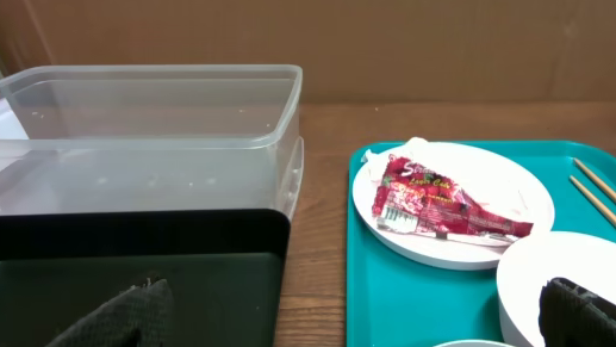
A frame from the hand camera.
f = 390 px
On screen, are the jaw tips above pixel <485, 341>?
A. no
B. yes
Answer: B.
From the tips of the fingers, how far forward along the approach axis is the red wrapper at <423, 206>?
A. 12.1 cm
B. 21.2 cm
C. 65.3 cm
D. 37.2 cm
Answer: B.
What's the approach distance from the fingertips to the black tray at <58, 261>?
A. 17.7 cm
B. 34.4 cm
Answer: A.
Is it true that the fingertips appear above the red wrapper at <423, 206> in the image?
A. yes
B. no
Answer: B.
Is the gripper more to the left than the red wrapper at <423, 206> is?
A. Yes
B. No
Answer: A.
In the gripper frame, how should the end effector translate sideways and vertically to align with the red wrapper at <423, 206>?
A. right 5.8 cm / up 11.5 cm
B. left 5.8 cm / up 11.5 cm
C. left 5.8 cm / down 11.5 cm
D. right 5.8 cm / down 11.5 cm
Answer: D.
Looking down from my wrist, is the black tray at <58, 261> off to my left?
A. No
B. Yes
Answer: B.
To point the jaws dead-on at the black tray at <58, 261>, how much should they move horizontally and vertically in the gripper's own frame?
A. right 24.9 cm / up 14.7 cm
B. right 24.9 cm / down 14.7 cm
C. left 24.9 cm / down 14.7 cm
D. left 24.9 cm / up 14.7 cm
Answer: C.
